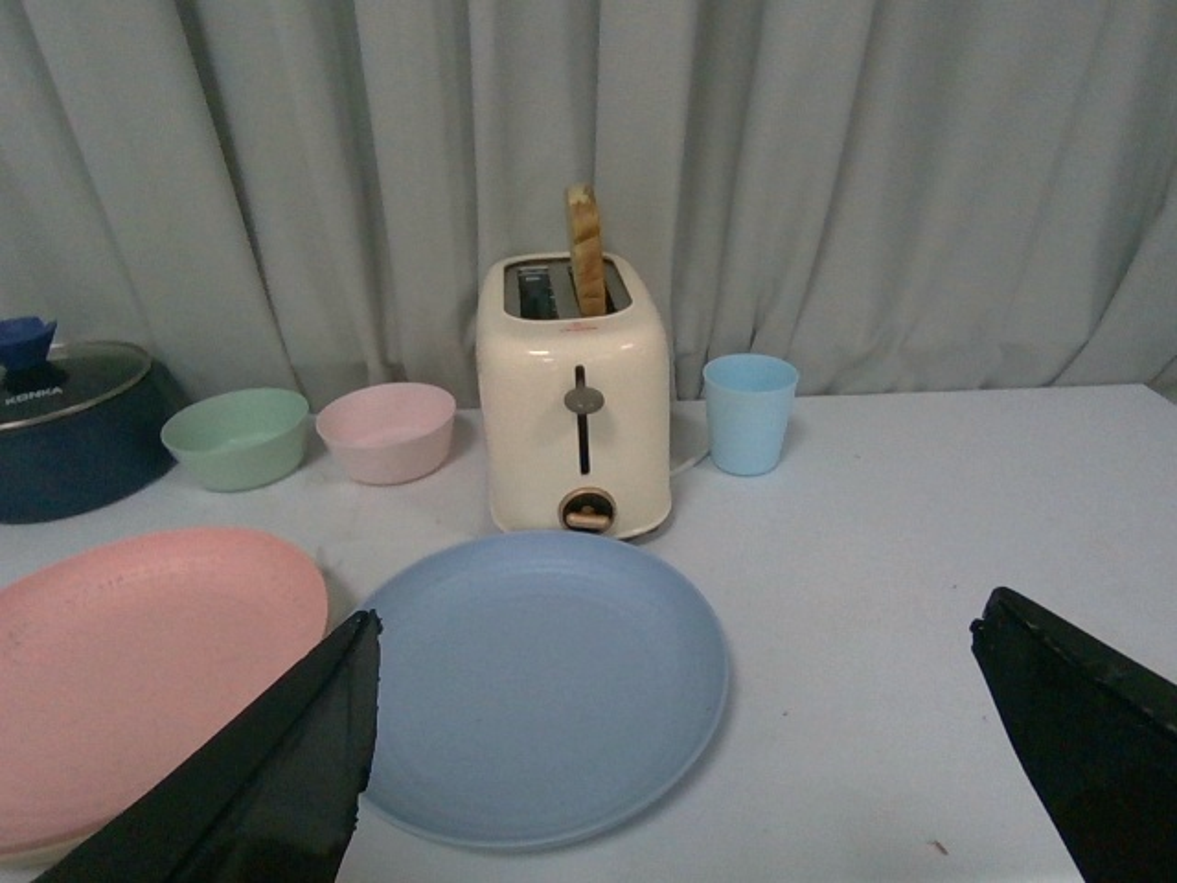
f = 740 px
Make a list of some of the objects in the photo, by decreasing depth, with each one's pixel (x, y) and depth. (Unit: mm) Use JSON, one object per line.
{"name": "pink bowl", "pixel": [401, 433], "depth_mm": 686}
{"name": "green bowl", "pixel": [251, 438], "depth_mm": 683}
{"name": "gray curtain", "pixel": [317, 197], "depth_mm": 598}
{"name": "blue cup", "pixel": [749, 396], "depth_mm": 576}
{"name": "dark blue pot", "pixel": [79, 435], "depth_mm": 572}
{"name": "bread slice", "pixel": [582, 208], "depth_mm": 499}
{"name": "cream toaster", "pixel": [574, 403], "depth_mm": 450}
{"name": "pink plate", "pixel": [118, 661], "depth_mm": 448}
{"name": "blue plate", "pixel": [537, 688], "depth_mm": 424}

